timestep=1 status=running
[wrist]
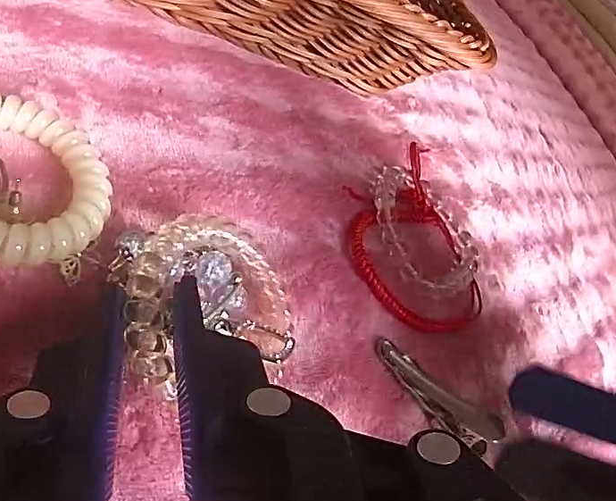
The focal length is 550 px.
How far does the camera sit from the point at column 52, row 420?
The point at column 52, row 420 appears at a camera distance of 0.072 metres.

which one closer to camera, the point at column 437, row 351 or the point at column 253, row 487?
Of the point at column 437, row 351 and the point at column 253, row 487, the camera is closer to the point at column 253, row 487.

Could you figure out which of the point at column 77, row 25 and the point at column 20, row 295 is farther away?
In terms of distance to the camera, between the point at column 77, row 25 and the point at column 20, row 295 the larger belongs to the point at column 77, row 25.

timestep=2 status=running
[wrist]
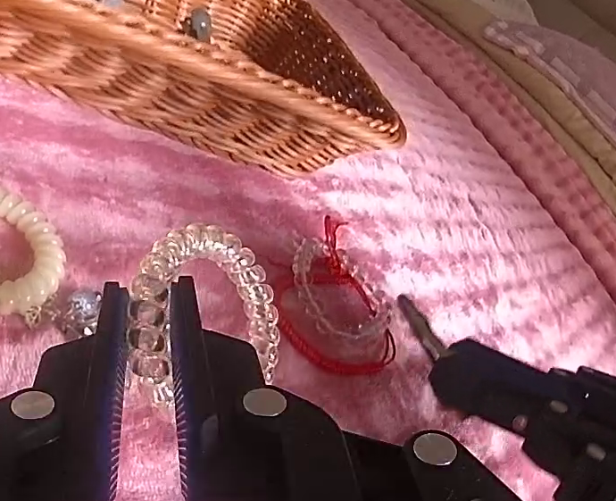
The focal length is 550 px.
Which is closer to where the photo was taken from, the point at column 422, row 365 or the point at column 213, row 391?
For the point at column 422, row 365 versus the point at column 213, row 391, closer to the camera is the point at column 213, row 391.

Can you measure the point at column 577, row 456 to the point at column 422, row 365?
The real-world distance between the point at column 577, row 456 and the point at column 422, row 365 is approximately 0.117 metres.

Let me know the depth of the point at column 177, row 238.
The point at column 177, row 238 sits 0.147 metres from the camera.

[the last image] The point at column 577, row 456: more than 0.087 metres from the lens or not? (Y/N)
Y

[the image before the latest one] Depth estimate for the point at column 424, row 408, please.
The distance between the lens and the point at column 424, row 408 is 0.171 metres.

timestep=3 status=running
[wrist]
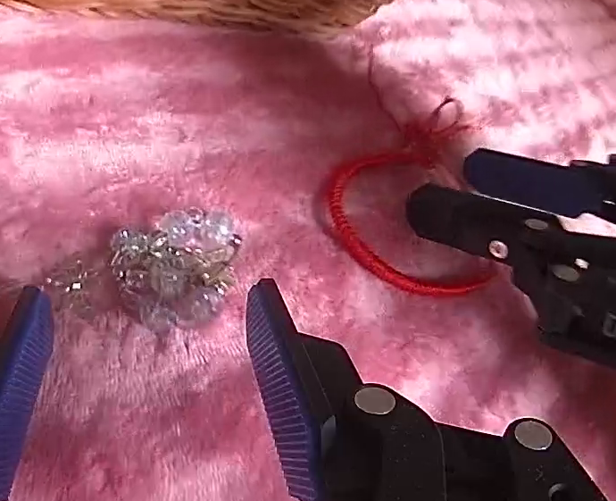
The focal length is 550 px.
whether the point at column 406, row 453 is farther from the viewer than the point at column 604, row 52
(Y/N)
N

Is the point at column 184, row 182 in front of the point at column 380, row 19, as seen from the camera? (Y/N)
Y

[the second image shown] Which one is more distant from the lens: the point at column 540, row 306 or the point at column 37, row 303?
Comparing the point at column 540, row 306 with the point at column 37, row 303, the object at greater depth is the point at column 540, row 306.

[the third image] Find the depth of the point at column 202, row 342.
The estimated depth of the point at column 202, row 342 from the camera is 0.135 metres.

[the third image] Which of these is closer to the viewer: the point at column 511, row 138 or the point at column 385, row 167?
Comparing the point at column 511, row 138 with the point at column 385, row 167, the nearer to the camera is the point at column 385, row 167.

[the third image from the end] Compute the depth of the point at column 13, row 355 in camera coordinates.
Relative to the camera, the point at column 13, row 355 sits at a depth of 0.101 metres.

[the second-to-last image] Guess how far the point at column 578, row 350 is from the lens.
The distance between the camera and the point at column 578, row 350 comes out to 0.431 metres.

